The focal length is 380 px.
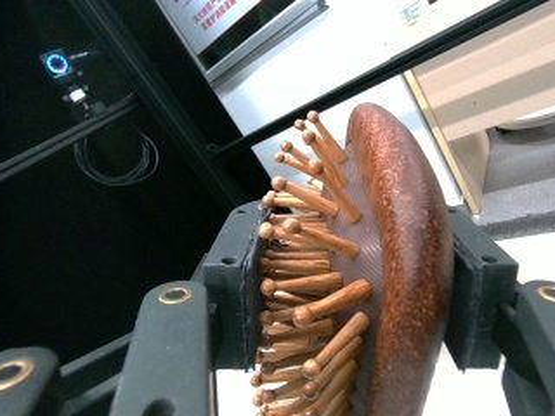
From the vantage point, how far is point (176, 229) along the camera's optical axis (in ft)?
4.83

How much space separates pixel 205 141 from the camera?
1.45m

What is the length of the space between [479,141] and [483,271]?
5.681 feet

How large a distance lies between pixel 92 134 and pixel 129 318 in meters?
0.63

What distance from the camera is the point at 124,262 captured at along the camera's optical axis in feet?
4.41

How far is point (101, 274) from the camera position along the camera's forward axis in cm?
129.2

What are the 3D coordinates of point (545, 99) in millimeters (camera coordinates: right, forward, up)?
(811, 1065, 329)

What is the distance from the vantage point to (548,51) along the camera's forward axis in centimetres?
98.5

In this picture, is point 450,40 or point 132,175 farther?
point 132,175

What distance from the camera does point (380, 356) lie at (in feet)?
0.23

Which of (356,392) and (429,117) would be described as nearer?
(356,392)

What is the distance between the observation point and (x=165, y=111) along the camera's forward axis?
1.37 meters

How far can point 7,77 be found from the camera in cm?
118.2

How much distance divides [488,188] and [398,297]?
1.62m

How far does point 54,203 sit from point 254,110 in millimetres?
773

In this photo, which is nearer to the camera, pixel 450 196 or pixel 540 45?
pixel 540 45

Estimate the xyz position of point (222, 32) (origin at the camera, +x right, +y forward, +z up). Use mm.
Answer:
(-198, 1408, 649)

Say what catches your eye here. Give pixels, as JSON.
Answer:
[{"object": "hairbrush", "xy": [387, 260]}]
